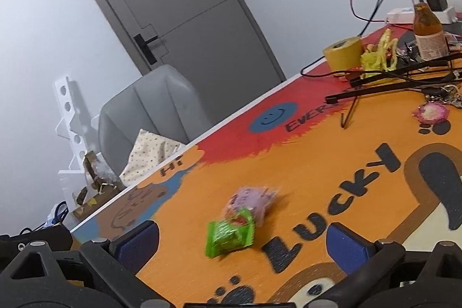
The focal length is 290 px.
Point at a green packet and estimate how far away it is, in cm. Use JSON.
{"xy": [235, 233], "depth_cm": 26.4}
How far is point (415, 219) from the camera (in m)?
0.197
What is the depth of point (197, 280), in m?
0.270
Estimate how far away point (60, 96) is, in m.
1.659
